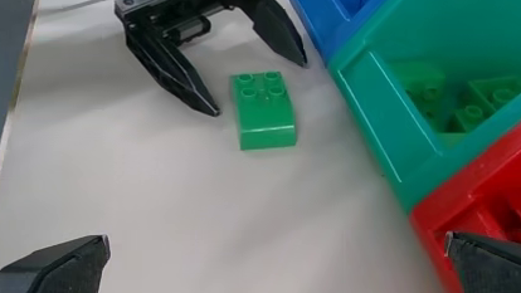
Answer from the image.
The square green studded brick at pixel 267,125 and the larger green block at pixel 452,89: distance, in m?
0.116

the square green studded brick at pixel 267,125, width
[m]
0.031

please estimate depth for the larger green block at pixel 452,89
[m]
0.298

